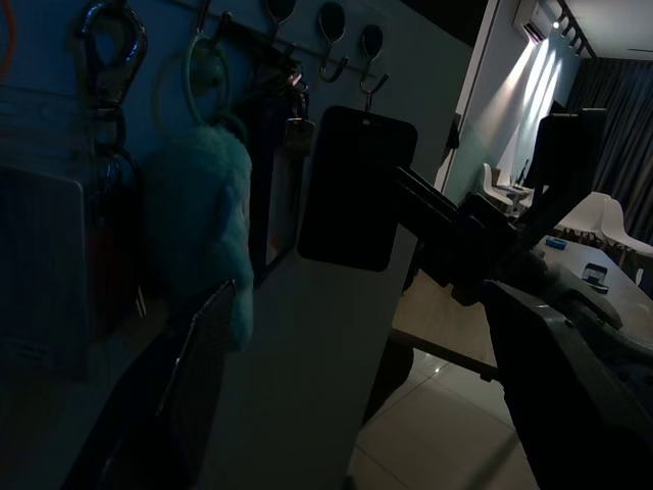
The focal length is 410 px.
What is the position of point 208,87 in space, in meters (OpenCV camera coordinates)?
(-0.052, -0.070, 0.179)

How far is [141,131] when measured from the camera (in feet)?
0.507

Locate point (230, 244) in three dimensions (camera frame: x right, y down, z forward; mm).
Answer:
(-32, -1, 135)

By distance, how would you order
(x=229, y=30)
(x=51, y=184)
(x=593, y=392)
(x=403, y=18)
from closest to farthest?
(x=593, y=392), (x=51, y=184), (x=229, y=30), (x=403, y=18)

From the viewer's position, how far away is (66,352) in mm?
142

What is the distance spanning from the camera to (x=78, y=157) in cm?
13.7

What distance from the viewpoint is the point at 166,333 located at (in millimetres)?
78

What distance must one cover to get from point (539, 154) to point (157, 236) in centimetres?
19.7

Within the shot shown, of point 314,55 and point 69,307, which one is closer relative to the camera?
point 69,307

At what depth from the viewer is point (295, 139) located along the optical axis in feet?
0.699

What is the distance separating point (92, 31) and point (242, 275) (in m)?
0.092

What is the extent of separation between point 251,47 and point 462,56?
0.834 feet

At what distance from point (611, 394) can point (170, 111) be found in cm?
16.6

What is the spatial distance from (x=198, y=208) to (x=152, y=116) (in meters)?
0.048

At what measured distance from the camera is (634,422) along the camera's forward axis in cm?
6.0

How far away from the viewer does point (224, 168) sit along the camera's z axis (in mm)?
141

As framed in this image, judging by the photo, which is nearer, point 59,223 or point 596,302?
point 59,223

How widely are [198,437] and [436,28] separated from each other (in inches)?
13.48

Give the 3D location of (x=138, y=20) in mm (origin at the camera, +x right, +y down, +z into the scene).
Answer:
(-66, -79, 141)

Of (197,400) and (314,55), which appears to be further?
(314,55)

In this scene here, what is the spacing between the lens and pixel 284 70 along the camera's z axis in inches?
8.35

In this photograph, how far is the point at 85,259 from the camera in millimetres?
130

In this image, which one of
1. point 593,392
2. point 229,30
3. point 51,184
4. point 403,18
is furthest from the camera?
point 403,18
